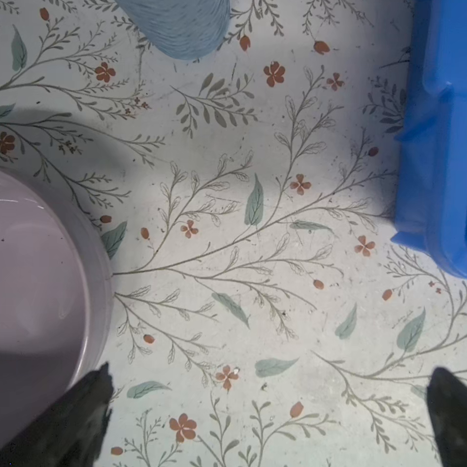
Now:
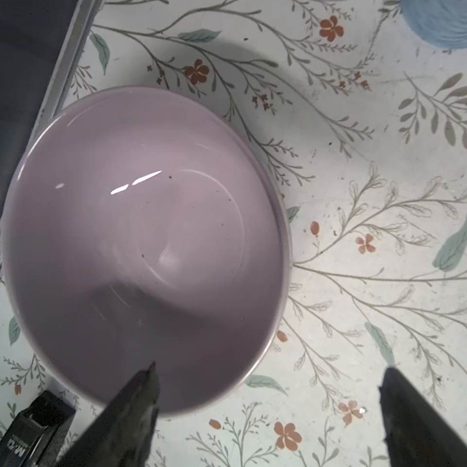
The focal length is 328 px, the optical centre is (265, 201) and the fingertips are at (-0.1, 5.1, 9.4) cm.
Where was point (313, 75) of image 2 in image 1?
[103, 112]
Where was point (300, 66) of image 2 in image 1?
[89, 109]
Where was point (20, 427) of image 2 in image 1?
out of view
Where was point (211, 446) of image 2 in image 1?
out of view
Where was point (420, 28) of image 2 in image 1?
[169, 51]
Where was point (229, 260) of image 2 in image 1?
[80, 291]
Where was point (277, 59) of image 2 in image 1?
[69, 110]
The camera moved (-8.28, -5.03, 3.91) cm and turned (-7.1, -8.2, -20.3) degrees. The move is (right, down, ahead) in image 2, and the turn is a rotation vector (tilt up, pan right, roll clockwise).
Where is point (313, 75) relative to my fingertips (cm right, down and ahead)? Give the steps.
In image 1: (103, 112)
Lens distortion: small
Without the rotation = (103, 112) rotated by (7.1, 8.2, 20.3) degrees = (197, 30)
Disparity in x = 197 - 313 = -116 px
Pixels from centre = 197 - 265 = -68 px
Depth = (focal length * move right - pixels from centre * move ahead) / disparity = (328 * (-8.28) - (-68) * 3.91) / (-116) = (-2715.84 - (-265.88)) / (-116) = -2449.96 / (-116) = 21.1 cm
Right of the camera ≈ 3.1 cm
Down from the camera ≈ -7.6 cm
Offset = (right, down, depth) - fingertips = (3.1, -7.6, 21.1) - (-0.1, 5.1, 9.4) = (3.2, -12.7, 11.7) cm
Between the fingers? no
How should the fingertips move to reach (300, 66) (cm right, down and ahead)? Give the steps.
In image 1: (89, 109)
Lens distortion: small
Without the rotation = (89, 109) rotated by (7.1, 8.2, 20.3) degrees = (186, 23)
Disparity in x = 186 - 300 = -114 px
Pixels from centre = 186 - 265 = -79 px
Depth = (focal length * move right - pixels from centre * move ahead) / disparity = (328 * (-8.28) - (-79) * 3.91) / (-114) = (-2715.84 - (-308.89)) / (-114) = -2406.95 / (-114) = 21.1 cm
Right of the camera ≈ 2.3 cm
Down from the camera ≈ -8.1 cm
Offset = (right, down, depth) - fingertips = (2.3, -8.1, 21.1) - (-0.1, 5.1, 9.4) = (2.4, -13.2, 11.7) cm
Between the fingers? no
